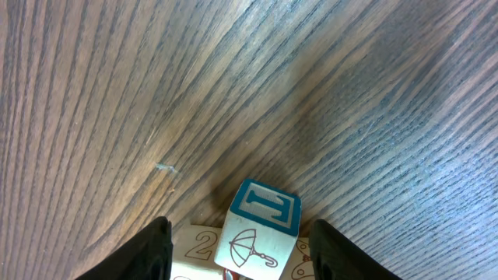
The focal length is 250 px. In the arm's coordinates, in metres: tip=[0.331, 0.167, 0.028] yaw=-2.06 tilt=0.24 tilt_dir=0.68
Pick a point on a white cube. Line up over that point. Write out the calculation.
White cube: at (258, 238)
Spot straight below the gripper: (250, 218)
Gap right in the image ≈ 0.003 m
Gap up in the image ≈ -0.008 m
Image right, in the arm's axes = (cos(yaw), sin(yaw)) = (cos(-2.06), sin(-2.06)) = (-0.470, -0.883)
Image up, in the arm's axes = (-sin(yaw), cos(yaw)) = (0.883, -0.470)
Move = gap right × image right + gap up × image up = 0.003 × (-0.470, -0.883) + (-0.008) × (0.883, -0.470) = (-0.008, 0.001) m
Goal = tip + move = (0.331, 0.167) + (-0.008, 0.001) = (0.323, 0.168) m
Length of the move = √((-0.008)² + 0.001²) = 0.008 m
Lined up before the move (within 0.02 m)? 0.008 < 0.02, so yes
